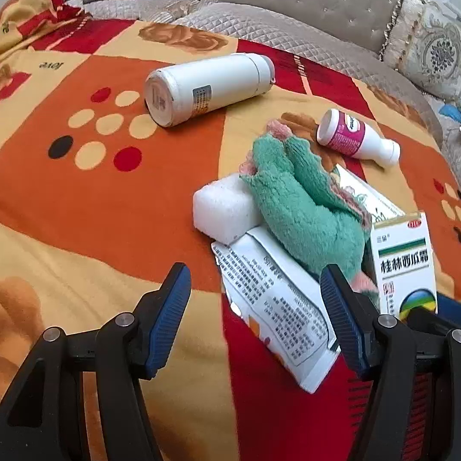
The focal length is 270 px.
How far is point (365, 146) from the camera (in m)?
0.301
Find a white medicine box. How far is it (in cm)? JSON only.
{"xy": [407, 260], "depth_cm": 17.1}
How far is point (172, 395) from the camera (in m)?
0.131
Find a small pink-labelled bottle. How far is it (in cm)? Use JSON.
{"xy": [357, 140], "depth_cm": 29.6}
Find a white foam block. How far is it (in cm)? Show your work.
Pixel: (222, 207)
Endpoints: (210, 183), (236, 239)
Apparent size = √((236 - 210)² + (239 - 183)²) = 62 px
True size ≈ 4.5 cm
Depth = focal length × true size / apparent size = 270 × 4.5 / 62 = 19.6 cm
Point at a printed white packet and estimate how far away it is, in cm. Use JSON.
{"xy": [280, 304], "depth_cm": 16.6}
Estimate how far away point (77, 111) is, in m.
0.251
